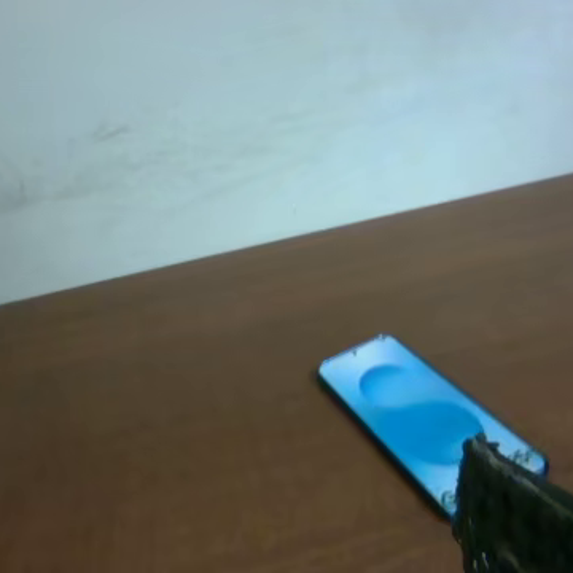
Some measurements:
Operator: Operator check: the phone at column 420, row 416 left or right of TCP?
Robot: right
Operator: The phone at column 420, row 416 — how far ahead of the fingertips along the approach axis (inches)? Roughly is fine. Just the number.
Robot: 8
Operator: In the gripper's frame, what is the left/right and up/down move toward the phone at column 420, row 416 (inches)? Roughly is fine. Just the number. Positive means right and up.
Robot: 5, -7
